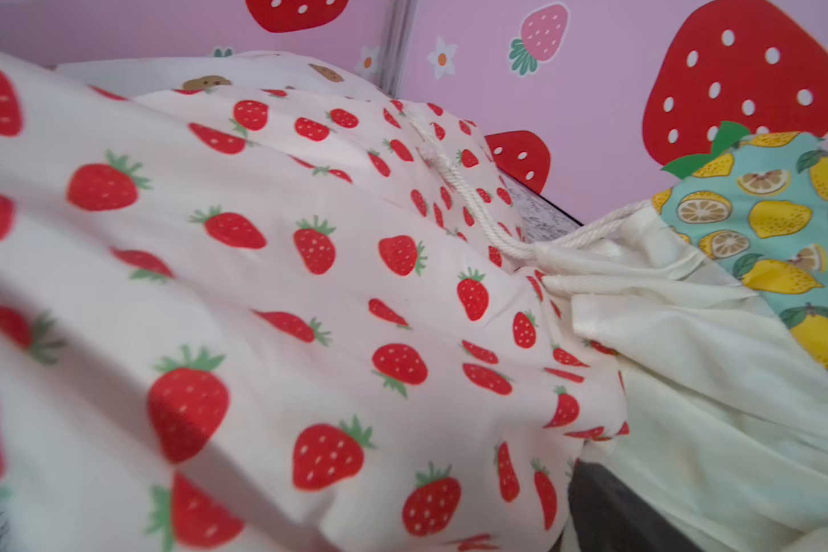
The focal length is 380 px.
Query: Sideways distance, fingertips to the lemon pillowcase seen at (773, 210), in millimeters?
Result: About 178 mm right.
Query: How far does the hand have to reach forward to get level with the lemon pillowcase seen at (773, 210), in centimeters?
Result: 11.1 cm ahead.
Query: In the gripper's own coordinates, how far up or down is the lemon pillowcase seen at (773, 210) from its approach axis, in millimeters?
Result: It's 35 mm up in the gripper's frame.
